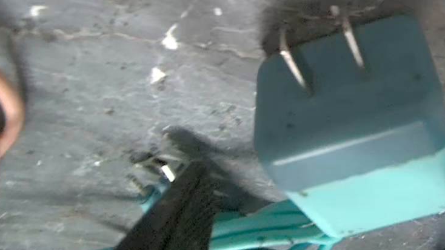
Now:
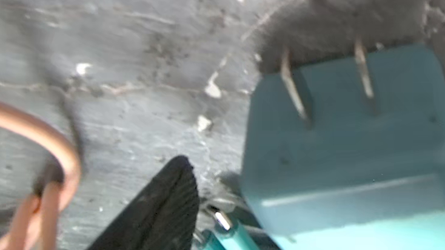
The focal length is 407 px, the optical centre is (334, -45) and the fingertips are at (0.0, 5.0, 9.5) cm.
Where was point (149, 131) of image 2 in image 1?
[100, 80]
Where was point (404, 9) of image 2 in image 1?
out of view
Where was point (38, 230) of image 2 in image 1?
out of view
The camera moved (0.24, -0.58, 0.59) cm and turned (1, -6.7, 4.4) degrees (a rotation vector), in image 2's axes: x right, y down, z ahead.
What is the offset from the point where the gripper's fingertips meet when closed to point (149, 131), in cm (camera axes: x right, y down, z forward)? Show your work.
Same point in image 1: (100, 80)
Lens distortion: small, but non-square pixels can throw off triangulation
Estimated depth ≈ 10.2 cm
Right of the camera ≈ -4.6 cm
Down from the camera ≈ 4.1 cm
From the fingertips = (right, down, depth) − fingertips = (-4.6, 4.1, 10.2) − (0.0, 5.0, 9.5) = (-4.6, -0.9, 0.7) cm
If I closed now, would that point be between the fingertips? maybe
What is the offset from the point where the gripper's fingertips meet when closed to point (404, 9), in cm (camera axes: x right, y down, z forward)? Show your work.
Same point in image 1: out of view, so can't triangulate
Estimated depth ≈ 8.5 cm
Right of the camera = (x − centre x) × depth ÷ focal length = (404 − 334) × 8.5 ÷ 407 = 1.5 cm
Down from the camera = (y − centre y) × depth ÷ focal length = (9 − (-45)) × 8.5 ÷ 407 = 1.1 cm
From the fingertips = (right, down, depth) − fingertips = (1.5, 1.1, 8.5) − (0.0, 5.0, 9.5) = (1.5, -3.9, -1.0) cm
If I closed now, would that point be between the fingertips? no
